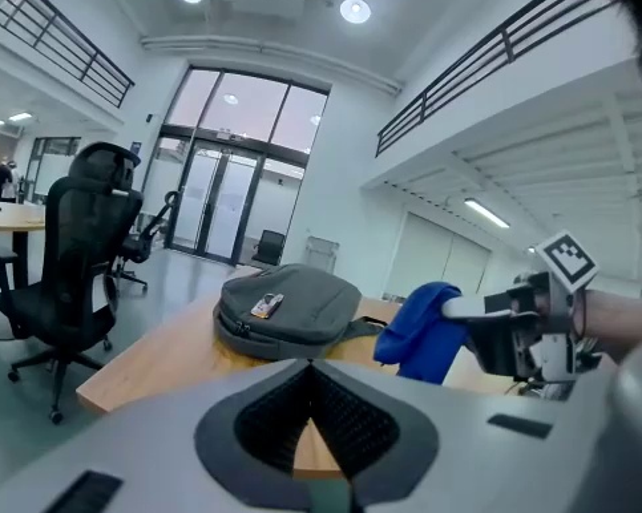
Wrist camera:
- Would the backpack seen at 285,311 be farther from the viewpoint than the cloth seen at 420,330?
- yes
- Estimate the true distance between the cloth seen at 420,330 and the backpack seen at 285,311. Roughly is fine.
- approx. 0.3 meters
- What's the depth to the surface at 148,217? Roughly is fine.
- approx. 3.7 meters
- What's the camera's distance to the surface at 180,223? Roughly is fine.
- approx. 3.8 meters
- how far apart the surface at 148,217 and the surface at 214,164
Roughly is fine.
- approx. 2.0 meters
